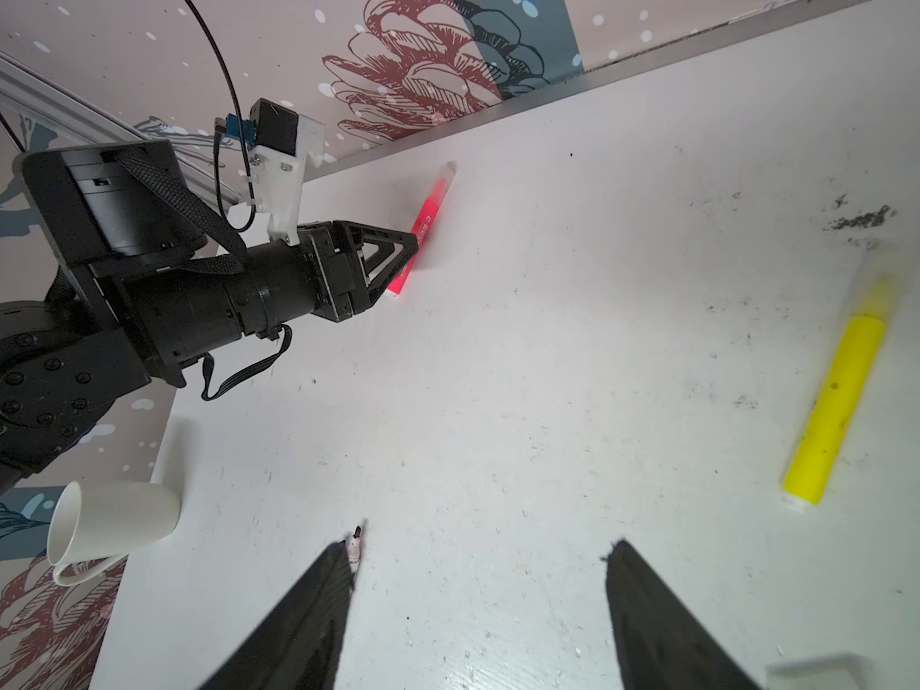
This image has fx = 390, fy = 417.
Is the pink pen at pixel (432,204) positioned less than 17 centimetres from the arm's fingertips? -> No.
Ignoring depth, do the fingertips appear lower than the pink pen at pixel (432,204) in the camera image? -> Yes.
